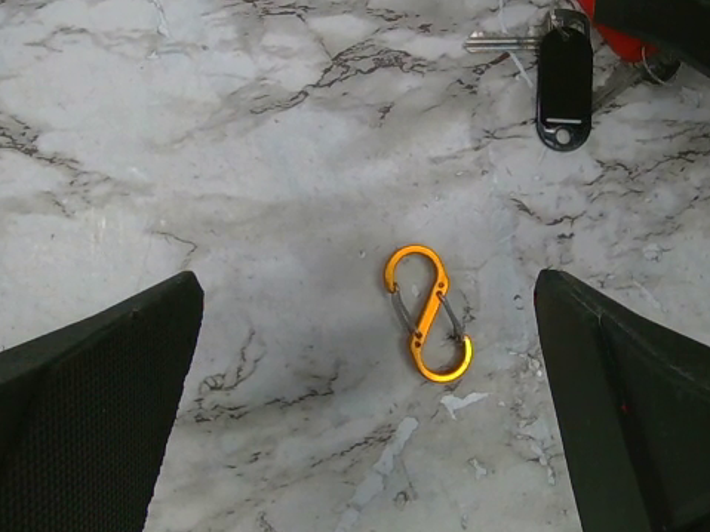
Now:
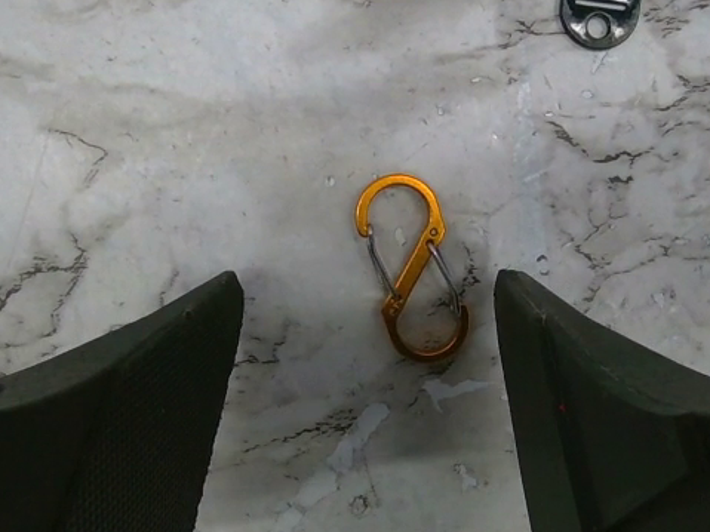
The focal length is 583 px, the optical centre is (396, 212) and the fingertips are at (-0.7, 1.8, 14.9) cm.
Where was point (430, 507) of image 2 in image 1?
[454, 495]
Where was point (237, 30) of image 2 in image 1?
[288, 149]
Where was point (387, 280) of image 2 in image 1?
[409, 324]
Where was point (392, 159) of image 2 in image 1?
[405, 234]
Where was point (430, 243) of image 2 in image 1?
[439, 293]
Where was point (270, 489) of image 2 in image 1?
[333, 494]
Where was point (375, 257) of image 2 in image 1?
[400, 306]
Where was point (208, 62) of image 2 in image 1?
[268, 174]
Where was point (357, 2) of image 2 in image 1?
[372, 124]
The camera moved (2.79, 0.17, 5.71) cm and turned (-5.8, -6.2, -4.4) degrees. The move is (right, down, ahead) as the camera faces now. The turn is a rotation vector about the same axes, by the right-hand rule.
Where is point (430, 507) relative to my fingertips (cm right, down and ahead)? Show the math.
In image 1: (454, 495)
Lens distortion: small
Corrected for the turn = (454, 495) rotated by (5.8, 6.2, 4.4) degrees = (496, 435)
Disparity in y = 435 - 507 = -72 px
Pixels from centre = 435 - 212 = 223 px
Depth = (focal length · move down - pixels from centre · move ahead) / disparity = (583 · 0.17 - 223 · 5.71) / (-72) = (99.11 - 1273.33) / (-72) = -1174.22 / (-72) = 16.3 cm
Right of the camera = (x - centre x) · depth / focal length = (430 - 396) · 16.3 / 583 = 1.0 cm
Down from the camera = (y - centre y) · depth / focal length = (507 - 212) · 16.3 / 583 = 8.2 cm
From the fingertips = (right, down, depth) - fingertips = (1.0, 8.2, 16.3) - (-0.7, 1.8, 14.9) = (1.7, 6.4, 1.4) cm
If I closed now, would that point be between the fingertips? no
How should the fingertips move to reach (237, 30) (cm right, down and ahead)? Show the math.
In image 1: (288, 149)
Lens distortion: small
Corrected for the turn = (288, 149) rotated by (5.8, 6.2, 4.4) degrees = (358, 84)
Disparity in x = 358 - 237 = 121 px
Pixels from centre = 358 - 396 = -38 px
Depth = (focal length · move right - pixels from centre · move ahead) / disparity = (583 · 2.79 - (-38) · 5.71) / 121 = (1626.57 - (-216.98)) / 121 = 1843.55 / 121 = 15.2 cm
Right of the camera = (x - centre x) · depth / focal length = (237 - 396) · 15.2 / 583 = -4.1 cm
Down from the camera = (y - centre y) · depth / focal length = (30 - 212) · 15.2 / 583 = -4.7 cm
From the fingertips = (right, down, depth) - fingertips = (-4.1, -4.7, 15.2) - (-0.7, 1.8, 14.9) = (-3.4, -6.5, 0.3) cm
If I closed now, would that point be between the fingertips? no
